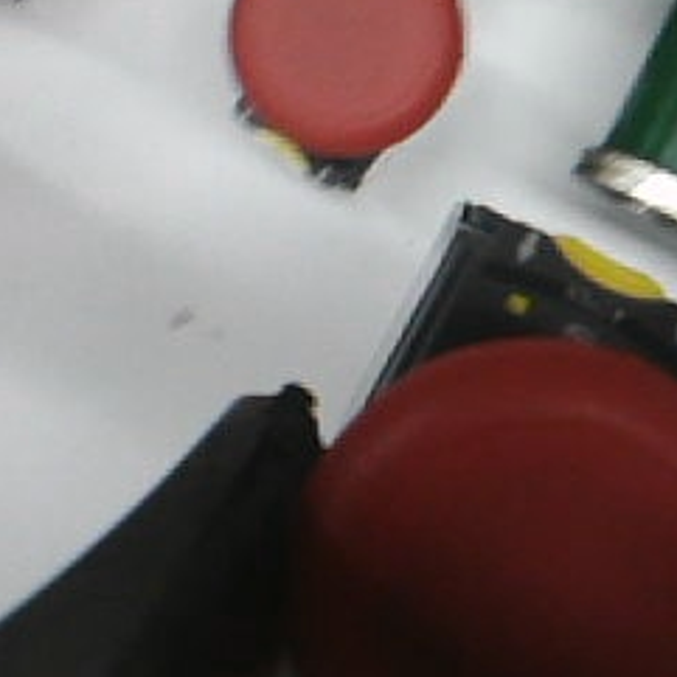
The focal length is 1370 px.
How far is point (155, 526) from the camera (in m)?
0.09
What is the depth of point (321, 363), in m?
0.29
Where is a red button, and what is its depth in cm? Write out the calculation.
Position in the image: (346, 21)
Endpoints: (231, 37), (462, 37)
Span in the image = 462 − 231 = 231 px
Actual span ≈ 3.7 cm
Depth = focal length × actual span ÷ span in the image = 1370 × 3.7 ÷ 231 = 21.9 cm
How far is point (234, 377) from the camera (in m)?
0.29
